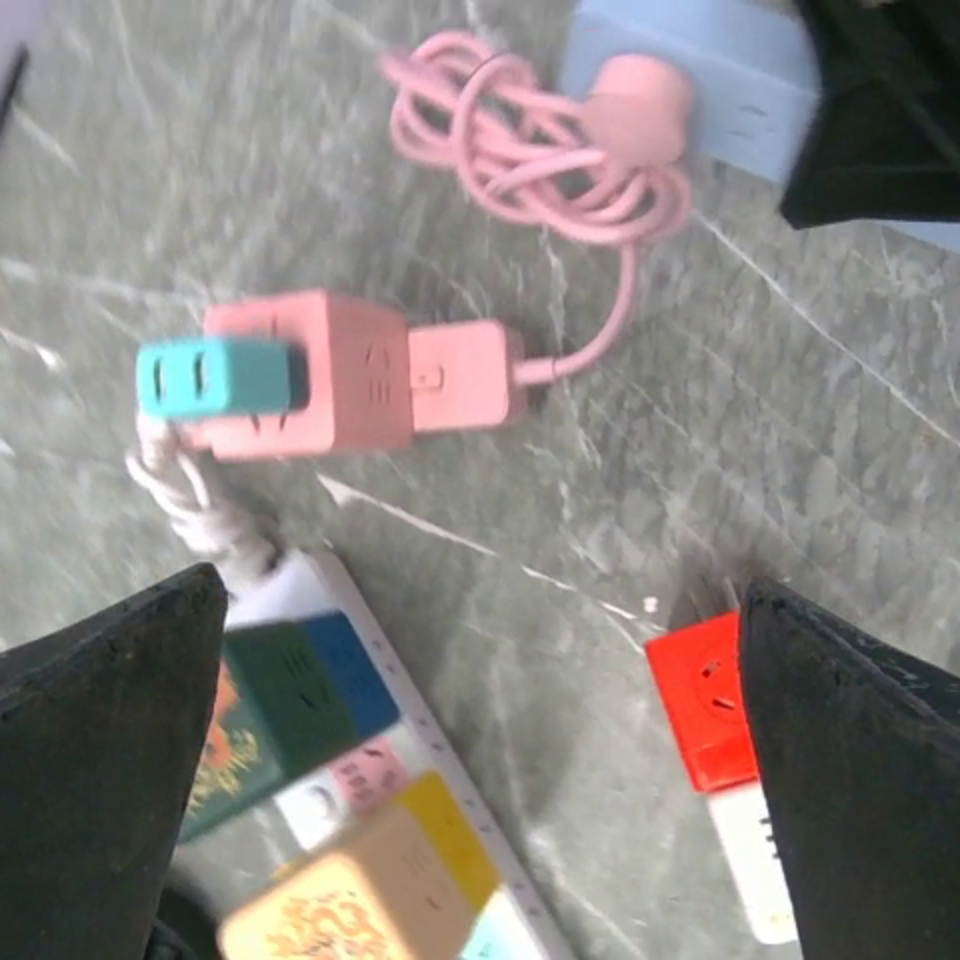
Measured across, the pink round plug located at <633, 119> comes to 3.3 centimeters.
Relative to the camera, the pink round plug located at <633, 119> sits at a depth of 27.2 centimeters.
